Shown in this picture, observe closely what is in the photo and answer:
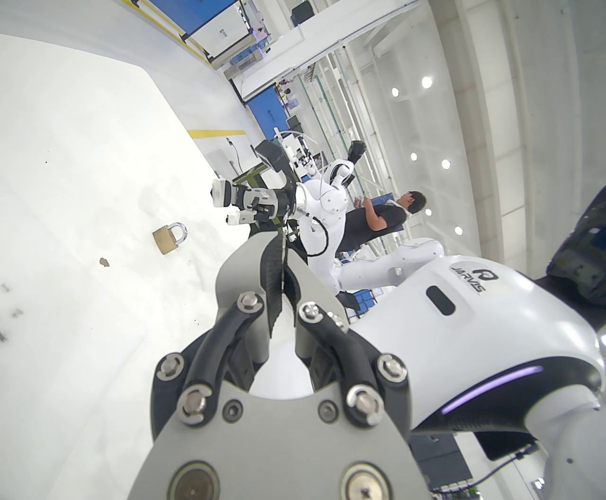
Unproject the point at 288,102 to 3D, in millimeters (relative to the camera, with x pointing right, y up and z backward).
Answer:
(37, 3607, -5376)

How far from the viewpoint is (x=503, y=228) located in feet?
13.596

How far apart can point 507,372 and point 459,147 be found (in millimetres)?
5454

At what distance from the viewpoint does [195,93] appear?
289.5cm

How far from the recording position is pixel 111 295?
0.946ft

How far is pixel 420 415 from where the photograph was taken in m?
0.333

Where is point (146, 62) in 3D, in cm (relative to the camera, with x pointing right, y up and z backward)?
(-136.6, 183.7, -205.0)

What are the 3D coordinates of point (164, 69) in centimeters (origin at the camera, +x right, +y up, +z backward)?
(-134.6, 201.2, -236.6)

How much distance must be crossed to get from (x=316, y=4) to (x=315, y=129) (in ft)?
7.844

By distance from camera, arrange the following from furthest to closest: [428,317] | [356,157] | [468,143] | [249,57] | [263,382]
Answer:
[249,57] > [468,143] > [356,157] > [263,382] > [428,317]

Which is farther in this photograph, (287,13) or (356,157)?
(287,13)

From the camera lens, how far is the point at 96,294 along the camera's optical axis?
0.888 feet

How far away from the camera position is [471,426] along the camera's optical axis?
30.9 cm

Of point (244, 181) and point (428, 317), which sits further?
point (244, 181)

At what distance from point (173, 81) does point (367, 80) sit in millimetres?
4285

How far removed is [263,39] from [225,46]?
2.734 feet

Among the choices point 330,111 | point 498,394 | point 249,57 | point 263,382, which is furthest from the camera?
point 330,111

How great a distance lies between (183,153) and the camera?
25.03 inches

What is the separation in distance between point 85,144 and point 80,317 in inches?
10.99

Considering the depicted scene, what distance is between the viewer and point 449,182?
481.6cm

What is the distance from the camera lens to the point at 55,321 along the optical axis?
0.712ft

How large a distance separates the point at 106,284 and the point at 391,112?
622.9 cm

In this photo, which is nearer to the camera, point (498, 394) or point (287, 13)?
point (498, 394)
